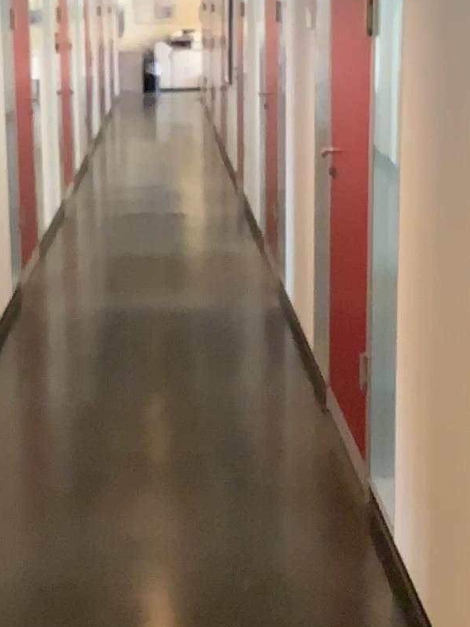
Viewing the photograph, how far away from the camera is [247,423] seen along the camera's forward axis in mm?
4898

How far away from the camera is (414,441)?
340 cm

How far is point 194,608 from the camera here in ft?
11.5

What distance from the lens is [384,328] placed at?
12.3 ft

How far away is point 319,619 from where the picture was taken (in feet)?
11.3

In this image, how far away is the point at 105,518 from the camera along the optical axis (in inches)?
160

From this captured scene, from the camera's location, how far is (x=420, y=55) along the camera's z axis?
3198 millimetres
